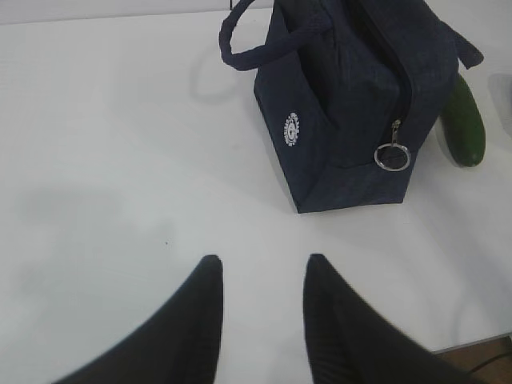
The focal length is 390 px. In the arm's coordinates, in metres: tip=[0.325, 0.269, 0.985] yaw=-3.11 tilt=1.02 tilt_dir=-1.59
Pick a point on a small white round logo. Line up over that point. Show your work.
Small white round logo: at (291, 130)
Where the gripper would land: below the image
Error right in the image ≈ 0.046 m
Error up in the image ≈ 0.230 m
Image right, in the arm's axes = (cos(yaw), sin(yaw)) = (cos(-3.11), sin(-3.11)) = (-1.000, -0.032)
Image up, in the arm's axes = (-sin(yaw), cos(yaw)) = (0.032, -1.000)
Move = error right × image right + error up × image up = 0.046 × (-1.000, -0.032) + 0.230 × (0.032, -1.000) = (-0.039, -0.231) m
Goal = tip + move = (0.325, 0.269) + (-0.039, -0.231) = (0.286, 0.038) m
Distance to move = √((-0.039)² + (-0.231)²) = 0.234 m
Lined up already (within 0.02 m)? 0.234 ≥ 0.02, so no
